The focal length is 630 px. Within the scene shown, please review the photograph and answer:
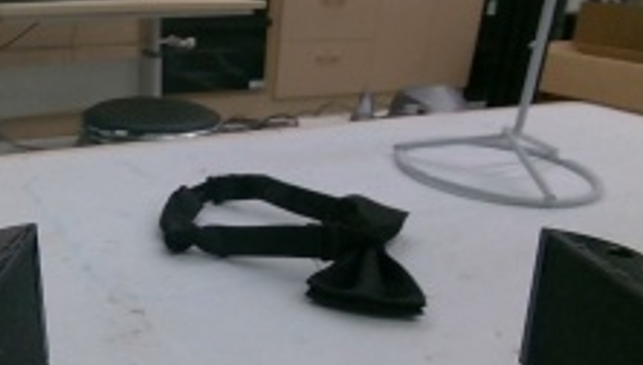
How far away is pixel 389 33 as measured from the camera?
3.318 m

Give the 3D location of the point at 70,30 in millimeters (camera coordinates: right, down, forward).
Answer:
(-984, -601, 2399)

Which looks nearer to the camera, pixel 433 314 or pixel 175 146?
pixel 433 314

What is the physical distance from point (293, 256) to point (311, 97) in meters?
2.917

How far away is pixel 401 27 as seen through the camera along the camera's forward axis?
131.72 inches

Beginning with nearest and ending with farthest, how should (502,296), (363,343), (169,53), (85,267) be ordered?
(363,343) < (85,267) < (502,296) < (169,53)

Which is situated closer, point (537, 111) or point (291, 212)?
point (291, 212)

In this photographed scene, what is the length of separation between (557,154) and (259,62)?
8.548ft

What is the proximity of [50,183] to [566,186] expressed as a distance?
33.8 cm

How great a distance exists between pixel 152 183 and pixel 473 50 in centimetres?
353.2

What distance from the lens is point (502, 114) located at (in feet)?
2.136

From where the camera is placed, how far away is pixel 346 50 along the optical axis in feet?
10.491

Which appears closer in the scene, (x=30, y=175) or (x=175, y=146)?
(x=30, y=175)

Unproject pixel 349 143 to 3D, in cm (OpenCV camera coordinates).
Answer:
(1.9, -3.0, 50.5)

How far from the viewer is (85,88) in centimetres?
187.0

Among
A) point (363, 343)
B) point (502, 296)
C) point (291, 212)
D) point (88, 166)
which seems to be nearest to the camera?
point (363, 343)

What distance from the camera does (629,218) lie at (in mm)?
408

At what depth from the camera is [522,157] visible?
44.0cm

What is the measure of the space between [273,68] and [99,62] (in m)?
1.206

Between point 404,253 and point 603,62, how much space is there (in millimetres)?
1963

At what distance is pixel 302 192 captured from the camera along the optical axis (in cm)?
33.8

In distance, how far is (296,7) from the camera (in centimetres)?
295.6

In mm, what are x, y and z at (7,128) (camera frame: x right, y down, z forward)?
(-916, -161, 1736)
